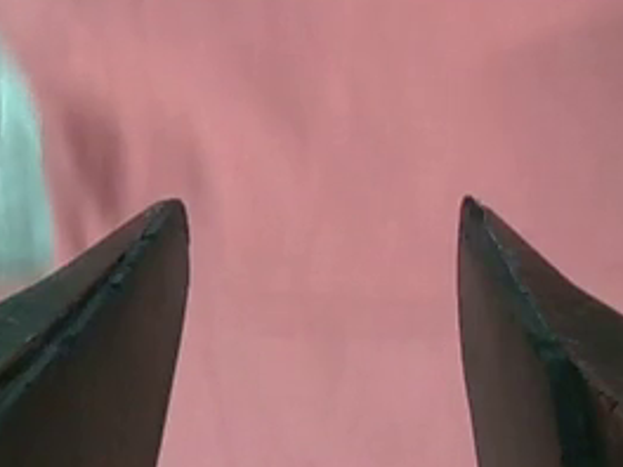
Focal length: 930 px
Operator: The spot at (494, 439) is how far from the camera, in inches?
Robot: 4.4 inches.
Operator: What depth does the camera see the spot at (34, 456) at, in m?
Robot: Around 0.085 metres.
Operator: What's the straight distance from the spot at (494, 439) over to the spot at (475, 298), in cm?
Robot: I'd say 2.1 centimetres.
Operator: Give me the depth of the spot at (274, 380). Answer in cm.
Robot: About 28.1 centimetres from the camera.
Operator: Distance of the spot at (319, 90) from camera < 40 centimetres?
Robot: Yep.
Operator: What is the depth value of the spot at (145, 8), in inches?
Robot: Looks like 9.9 inches.
